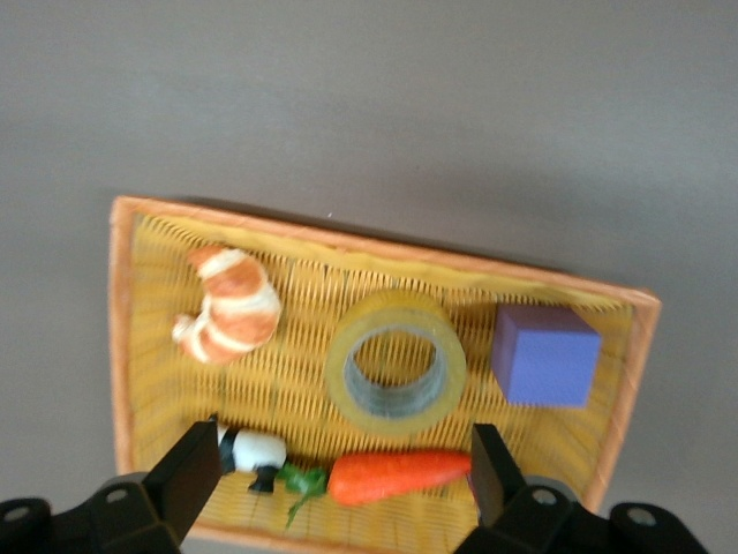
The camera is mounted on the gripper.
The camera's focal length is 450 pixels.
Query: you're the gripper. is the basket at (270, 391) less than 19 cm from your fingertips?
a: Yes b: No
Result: b
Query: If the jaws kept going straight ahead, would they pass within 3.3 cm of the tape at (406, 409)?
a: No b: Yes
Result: a
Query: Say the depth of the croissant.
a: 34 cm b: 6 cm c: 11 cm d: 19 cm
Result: a
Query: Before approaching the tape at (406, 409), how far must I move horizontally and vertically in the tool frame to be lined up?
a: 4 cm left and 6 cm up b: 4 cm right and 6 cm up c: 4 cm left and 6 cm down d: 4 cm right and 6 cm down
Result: d
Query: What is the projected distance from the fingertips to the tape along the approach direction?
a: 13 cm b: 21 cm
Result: b
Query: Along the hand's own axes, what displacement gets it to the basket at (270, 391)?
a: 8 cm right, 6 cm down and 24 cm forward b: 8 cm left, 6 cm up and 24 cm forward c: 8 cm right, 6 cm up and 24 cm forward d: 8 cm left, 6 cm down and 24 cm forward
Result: d
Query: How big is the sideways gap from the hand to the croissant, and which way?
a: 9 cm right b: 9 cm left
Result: b
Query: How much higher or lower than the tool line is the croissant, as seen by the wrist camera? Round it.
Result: 2 cm up
